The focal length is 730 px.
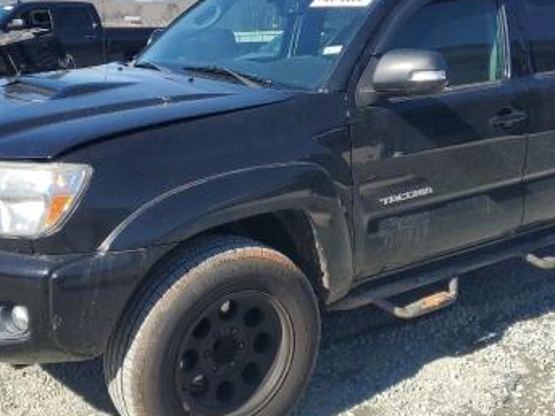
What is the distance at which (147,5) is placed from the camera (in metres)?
62.2

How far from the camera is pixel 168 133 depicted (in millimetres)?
2579

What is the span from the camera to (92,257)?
2441 millimetres

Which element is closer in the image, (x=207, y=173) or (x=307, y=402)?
(x=207, y=173)

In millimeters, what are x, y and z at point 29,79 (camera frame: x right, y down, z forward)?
(-1140, -594, 3455)

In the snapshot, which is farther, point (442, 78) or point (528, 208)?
point (528, 208)

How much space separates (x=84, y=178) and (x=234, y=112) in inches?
24.3

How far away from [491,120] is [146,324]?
6.13 feet

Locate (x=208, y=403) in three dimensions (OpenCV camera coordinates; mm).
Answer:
(-260, 752, 2845)

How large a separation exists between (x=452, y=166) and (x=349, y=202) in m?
0.61

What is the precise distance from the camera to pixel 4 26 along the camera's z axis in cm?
1481

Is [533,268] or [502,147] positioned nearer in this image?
[502,147]

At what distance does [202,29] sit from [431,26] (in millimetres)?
1244

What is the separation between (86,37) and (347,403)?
42.2 feet

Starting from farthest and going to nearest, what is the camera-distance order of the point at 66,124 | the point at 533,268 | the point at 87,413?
the point at 533,268 > the point at 87,413 > the point at 66,124

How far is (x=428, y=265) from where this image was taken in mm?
3492

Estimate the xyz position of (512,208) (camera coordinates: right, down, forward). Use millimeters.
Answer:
(1187, 4, 3633)

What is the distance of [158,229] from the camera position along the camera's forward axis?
250 centimetres

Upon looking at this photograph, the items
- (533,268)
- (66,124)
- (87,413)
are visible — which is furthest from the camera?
(533,268)

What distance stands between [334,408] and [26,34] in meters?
13.0

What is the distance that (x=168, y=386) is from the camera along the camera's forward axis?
2.66 metres

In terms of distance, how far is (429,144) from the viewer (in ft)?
10.4

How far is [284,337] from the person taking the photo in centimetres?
294
